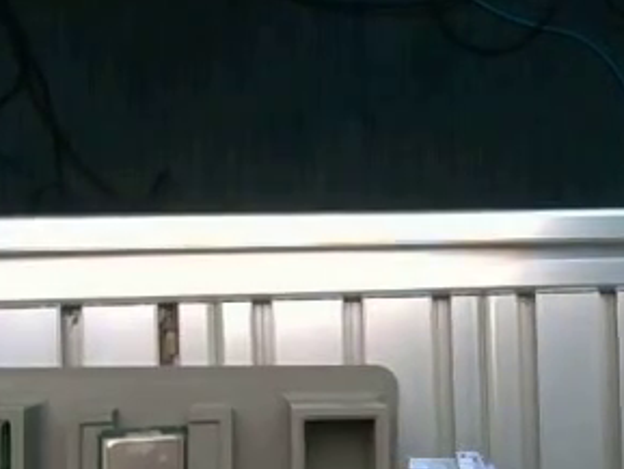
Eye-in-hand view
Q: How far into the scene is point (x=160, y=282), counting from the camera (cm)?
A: around 38.0 cm
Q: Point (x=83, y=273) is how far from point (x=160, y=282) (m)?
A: around 0.032 m
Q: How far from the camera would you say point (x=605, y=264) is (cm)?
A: around 38.8 cm
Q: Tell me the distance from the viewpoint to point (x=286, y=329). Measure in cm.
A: around 38.0 cm
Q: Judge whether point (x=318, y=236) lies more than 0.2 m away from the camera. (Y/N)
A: Y
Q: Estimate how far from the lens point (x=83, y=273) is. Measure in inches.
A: around 14.9 in
